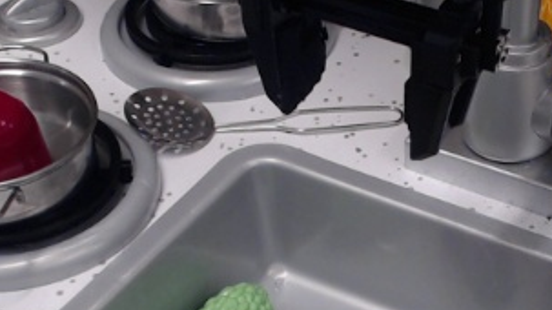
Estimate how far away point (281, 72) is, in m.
0.38
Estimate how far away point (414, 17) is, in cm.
35.0
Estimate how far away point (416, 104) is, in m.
0.36
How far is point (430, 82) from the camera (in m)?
0.35
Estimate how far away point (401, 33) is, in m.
0.35
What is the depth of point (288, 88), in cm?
38.9
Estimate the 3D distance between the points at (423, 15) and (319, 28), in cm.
5.7
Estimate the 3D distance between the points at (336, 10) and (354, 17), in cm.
0.7
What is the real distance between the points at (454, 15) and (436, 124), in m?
0.04
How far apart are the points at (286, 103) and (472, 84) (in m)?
0.07
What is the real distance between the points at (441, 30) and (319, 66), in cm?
7.8
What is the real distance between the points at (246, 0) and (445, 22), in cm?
7.0
